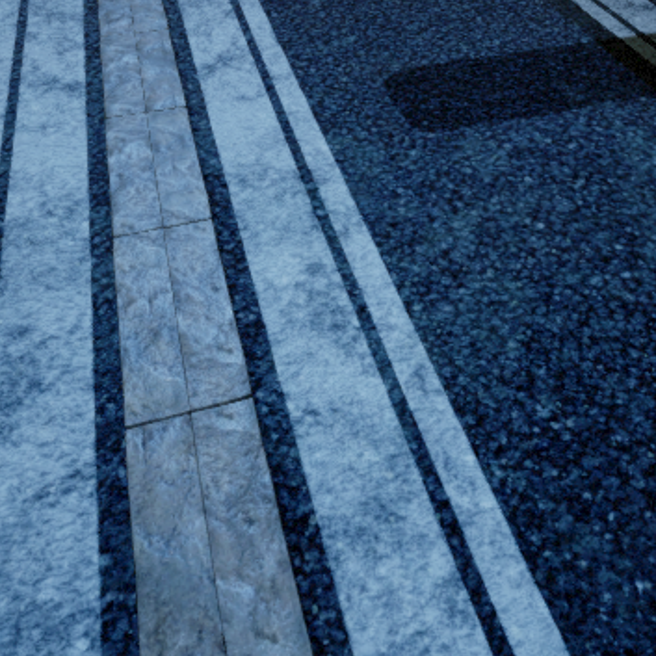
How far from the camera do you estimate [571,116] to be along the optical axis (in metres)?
4.09

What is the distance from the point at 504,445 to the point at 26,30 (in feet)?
16.7

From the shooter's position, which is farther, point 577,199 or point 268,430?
point 577,199

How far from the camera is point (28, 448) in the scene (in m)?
2.62

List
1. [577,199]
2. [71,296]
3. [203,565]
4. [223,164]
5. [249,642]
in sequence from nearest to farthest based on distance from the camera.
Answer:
[249,642] → [203,565] → [71,296] → [577,199] → [223,164]

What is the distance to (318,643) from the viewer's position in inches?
83.7

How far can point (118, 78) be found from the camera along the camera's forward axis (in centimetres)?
448

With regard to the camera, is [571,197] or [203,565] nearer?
[203,565]

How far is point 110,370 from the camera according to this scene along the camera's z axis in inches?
114

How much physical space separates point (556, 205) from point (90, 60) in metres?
3.77

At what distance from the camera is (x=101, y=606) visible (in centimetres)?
225

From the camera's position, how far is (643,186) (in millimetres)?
3578

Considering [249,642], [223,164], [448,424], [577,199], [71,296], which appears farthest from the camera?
[223,164]

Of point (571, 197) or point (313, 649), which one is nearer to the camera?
point (313, 649)

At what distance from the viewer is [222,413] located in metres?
2.66

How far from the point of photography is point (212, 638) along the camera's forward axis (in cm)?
212

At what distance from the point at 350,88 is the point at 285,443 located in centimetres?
292

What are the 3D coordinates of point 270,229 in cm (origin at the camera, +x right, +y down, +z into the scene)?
(-32, -57, 344)

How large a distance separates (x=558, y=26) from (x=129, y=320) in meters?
4.42

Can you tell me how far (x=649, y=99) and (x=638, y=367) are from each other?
8.39 ft

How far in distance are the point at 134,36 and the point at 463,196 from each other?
3.19 metres

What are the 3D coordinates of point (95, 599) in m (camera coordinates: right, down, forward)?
(-0.83, 0.98, 2.26)

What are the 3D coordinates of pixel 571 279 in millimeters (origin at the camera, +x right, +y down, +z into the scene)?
(1321, -264, 3113)
